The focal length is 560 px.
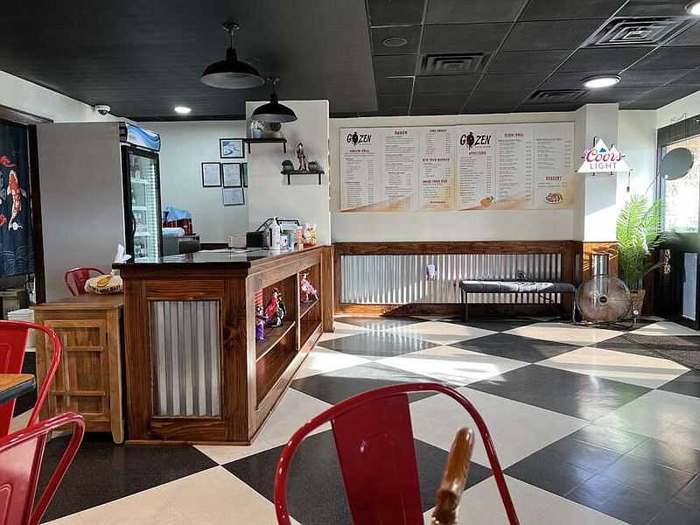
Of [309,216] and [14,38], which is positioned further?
[309,216]

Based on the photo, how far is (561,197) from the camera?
6.97 meters

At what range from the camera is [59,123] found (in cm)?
522

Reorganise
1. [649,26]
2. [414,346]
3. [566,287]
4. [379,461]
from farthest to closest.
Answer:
[566,287]
[414,346]
[649,26]
[379,461]

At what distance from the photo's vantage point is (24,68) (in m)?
4.82

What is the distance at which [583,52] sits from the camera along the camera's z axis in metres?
4.56

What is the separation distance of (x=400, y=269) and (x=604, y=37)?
3.71 meters

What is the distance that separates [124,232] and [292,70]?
7.08 ft

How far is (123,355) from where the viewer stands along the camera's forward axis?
305 centimetres

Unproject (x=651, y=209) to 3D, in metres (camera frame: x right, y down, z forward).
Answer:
(3.50, -0.61, 6.45)

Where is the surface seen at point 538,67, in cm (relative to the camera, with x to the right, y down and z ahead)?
(169, -174, 498)

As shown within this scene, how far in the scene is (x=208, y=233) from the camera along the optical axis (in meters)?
7.68

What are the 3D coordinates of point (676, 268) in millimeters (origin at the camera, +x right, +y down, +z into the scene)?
(3808, 66, 6480)

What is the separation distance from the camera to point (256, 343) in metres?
3.79

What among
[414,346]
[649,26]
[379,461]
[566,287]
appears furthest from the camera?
[566,287]

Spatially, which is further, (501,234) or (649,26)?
(501,234)

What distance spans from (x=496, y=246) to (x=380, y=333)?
2.05 metres

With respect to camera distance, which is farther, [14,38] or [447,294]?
[447,294]

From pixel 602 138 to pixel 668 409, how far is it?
3.99m

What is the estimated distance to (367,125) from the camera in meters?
7.06

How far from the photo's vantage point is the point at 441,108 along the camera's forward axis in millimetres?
6723

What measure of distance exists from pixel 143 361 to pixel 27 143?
333 cm

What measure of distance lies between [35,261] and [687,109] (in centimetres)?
702
